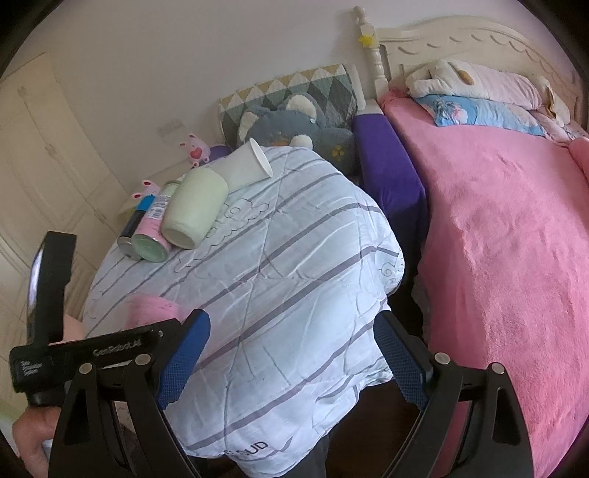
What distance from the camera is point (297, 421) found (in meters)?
0.164

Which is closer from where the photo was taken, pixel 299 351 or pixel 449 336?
pixel 299 351

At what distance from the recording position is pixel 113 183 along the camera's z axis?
1.593 metres

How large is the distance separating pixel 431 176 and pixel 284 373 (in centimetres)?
54.6

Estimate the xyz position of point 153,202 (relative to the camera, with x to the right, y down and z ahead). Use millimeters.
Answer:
(-226, -81, 318)

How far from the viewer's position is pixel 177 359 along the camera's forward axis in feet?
0.246

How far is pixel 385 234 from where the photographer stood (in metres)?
0.340

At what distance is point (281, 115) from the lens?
803 millimetres

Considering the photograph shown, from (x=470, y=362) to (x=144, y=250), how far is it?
545 mm

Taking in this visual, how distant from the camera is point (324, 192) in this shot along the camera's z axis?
11.35 inches

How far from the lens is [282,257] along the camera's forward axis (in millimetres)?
237

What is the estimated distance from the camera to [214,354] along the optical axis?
0.187 m

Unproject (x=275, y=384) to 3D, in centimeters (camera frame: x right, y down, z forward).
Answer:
(-1.3, 10.8, 16.3)

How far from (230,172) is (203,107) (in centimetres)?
116.6

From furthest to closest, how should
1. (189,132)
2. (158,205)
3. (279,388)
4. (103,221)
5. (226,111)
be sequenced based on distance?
(103,221) → (189,132) → (226,111) → (158,205) → (279,388)

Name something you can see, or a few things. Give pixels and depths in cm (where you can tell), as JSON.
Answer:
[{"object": "pink cup", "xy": [151, 311], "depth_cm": 18.3}, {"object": "pink bed", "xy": [497, 239]}]

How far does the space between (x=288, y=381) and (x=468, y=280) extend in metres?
0.346

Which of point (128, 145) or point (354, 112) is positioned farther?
point (128, 145)
